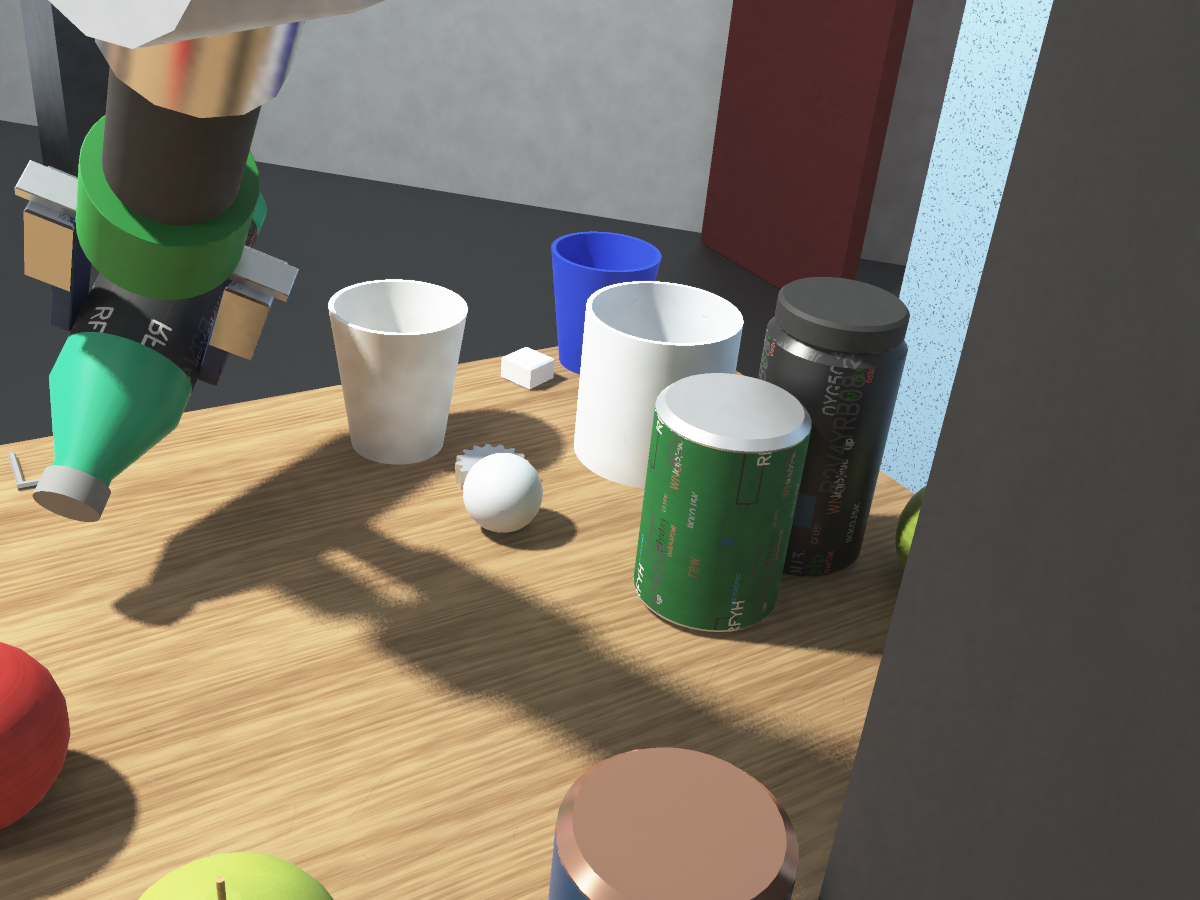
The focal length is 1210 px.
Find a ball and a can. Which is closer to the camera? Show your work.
Ball: at (502, 492), depth ≈ 63.0 cm
Can: at (719, 500), depth ≈ 55.4 cm
Comparison: 55.4 < 63.0
Answer: can
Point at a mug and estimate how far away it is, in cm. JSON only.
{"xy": [643, 366], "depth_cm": 67.1}
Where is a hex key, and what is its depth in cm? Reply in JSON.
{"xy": [19, 475], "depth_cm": 65.6}
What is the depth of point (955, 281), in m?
1.000
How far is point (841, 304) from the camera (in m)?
0.593
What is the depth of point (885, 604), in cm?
63.0
